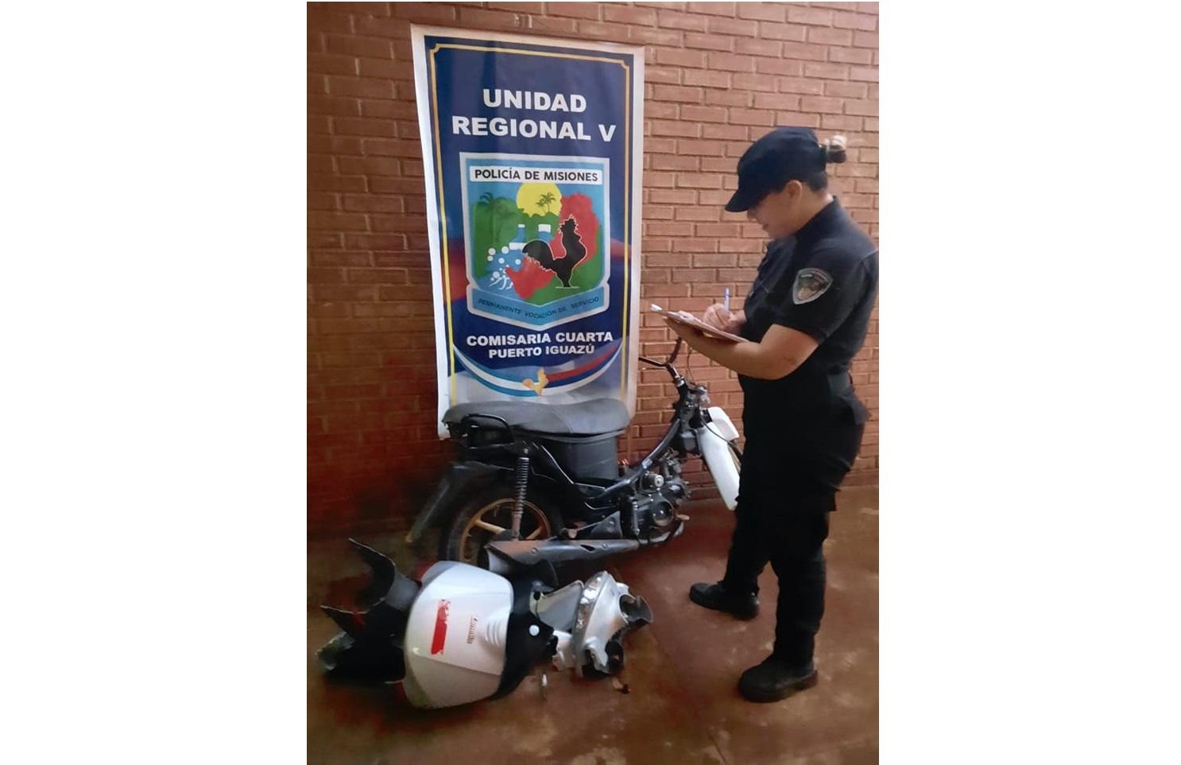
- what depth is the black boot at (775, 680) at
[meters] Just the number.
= 2.204
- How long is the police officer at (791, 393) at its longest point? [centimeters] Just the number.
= 174.3
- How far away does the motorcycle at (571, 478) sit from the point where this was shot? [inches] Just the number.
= 84.5
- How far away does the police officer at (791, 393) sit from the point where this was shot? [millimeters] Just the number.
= 2103
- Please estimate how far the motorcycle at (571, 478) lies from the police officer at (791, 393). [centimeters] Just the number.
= 72.8
